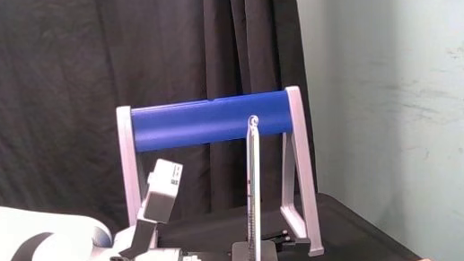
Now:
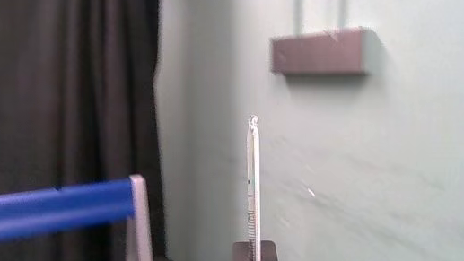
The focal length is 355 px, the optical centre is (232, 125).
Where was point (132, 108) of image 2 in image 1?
[274, 30]
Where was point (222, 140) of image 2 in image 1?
[378, 65]
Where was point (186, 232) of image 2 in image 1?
[333, 178]
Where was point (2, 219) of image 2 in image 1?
[158, 127]
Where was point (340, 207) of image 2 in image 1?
out of view
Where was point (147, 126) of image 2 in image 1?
[292, 50]
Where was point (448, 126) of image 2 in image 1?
out of view
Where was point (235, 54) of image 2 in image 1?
out of view
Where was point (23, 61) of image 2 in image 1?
[164, 2]
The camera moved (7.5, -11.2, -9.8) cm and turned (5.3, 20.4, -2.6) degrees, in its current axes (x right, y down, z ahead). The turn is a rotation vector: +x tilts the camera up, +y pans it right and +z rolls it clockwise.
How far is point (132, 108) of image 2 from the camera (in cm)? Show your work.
Same point in image 1: (274, 30)
Lens distortion: small
Without the rotation = (274, 30) rotated by (-5.3, -20.4, 2.6) degrees = (150, 62)
Parallax in y = 62 − 108 = -46 px
Pixels from centre = 62 − 125 = -63 px
Depth = (focal length × move down − pixels from centre × move ahead) / parallax = (355 × (-11.2) − (-63) × (-9.8)) / (-46) = (-3976 − 617.4) / (-46) = -4593.4 / (-46) = 99.9 cm
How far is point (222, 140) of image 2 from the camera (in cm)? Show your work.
Same point in image 1: (378, 65)
Lens distortion: small
Without the rotation = (378, 65) rotated by (-5.3, -20.4, 2.6) degrees = (245, 105)
Parallax in y = 105 − 140 = -35 px
Pixels from centre = 105 − 125 = -20 px
Depth = (focal length × move down − pixels from centre × move ahead) / parallax = (355 × (-11.2) − (-20) × (-9.8)) / (-35) = (-3976 − 196) / (-35) = -4172 / (-35) = 119.2 cm
